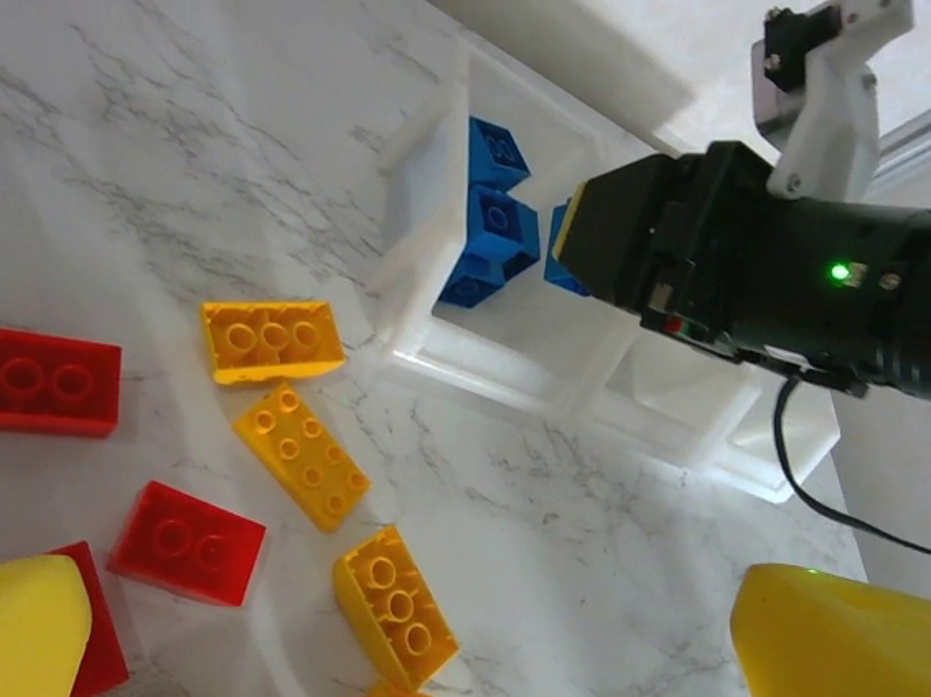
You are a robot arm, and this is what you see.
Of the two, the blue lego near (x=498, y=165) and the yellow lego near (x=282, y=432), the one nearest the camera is the yellow lego.
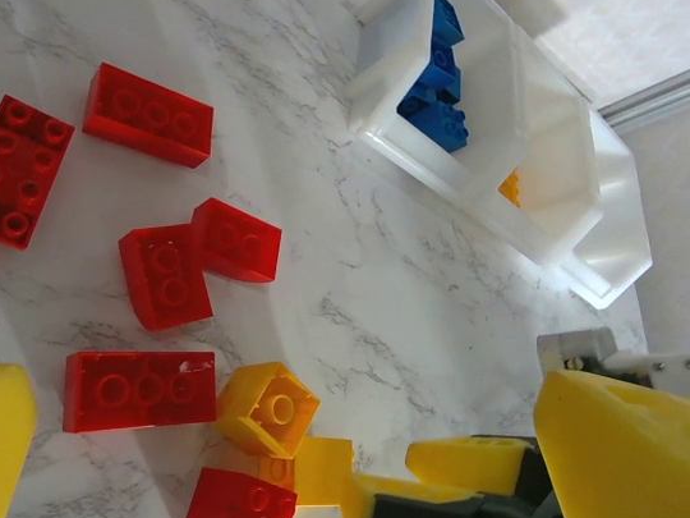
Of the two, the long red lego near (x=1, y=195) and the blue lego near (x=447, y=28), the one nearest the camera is the long red lego.
